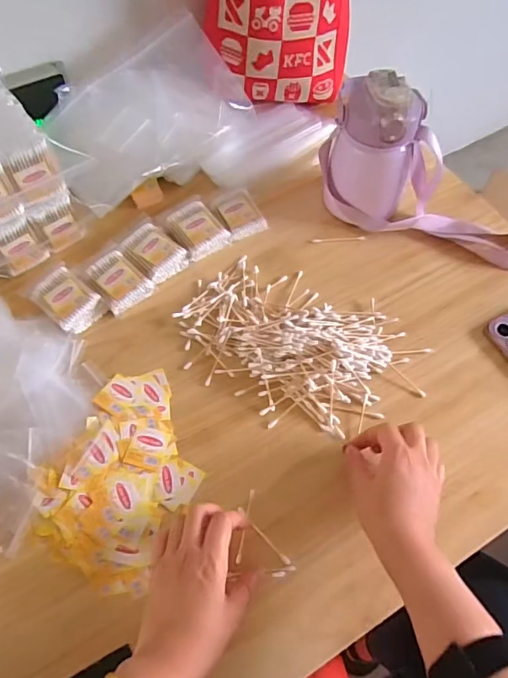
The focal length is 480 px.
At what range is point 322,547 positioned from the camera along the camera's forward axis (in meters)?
0.475

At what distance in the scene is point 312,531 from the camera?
1.586ft

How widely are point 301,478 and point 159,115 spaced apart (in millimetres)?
501

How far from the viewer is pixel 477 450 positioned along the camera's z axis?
1.697ft

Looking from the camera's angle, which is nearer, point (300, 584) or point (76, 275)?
point (300, 584)

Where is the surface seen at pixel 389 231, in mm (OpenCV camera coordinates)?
(185, -146, 651)

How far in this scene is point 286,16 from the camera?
0.649 meters

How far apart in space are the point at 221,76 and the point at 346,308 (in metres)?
0.424

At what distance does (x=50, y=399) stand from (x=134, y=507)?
0.153 metres

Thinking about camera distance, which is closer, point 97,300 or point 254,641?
point 254,641

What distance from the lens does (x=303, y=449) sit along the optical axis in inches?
20.23

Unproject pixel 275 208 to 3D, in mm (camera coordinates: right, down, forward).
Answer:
(31, -188, 687)

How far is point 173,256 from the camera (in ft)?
1.963

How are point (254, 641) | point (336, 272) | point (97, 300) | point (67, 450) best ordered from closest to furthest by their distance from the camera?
point (254, 641), point (67, 450), point (97, 300), point (336, 272)

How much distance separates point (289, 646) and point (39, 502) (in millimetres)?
279

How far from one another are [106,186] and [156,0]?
0.322 meters

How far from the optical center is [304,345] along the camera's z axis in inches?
20.54

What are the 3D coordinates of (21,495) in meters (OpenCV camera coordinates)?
(-0.237, 0.160, 0.487)

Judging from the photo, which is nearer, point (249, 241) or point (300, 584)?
point (300, 584)

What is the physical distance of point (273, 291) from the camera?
0.602 meters

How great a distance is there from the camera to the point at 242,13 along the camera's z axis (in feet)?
2.128

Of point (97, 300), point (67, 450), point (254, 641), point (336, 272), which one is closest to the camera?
point (254, 641)

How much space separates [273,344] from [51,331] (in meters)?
0.263
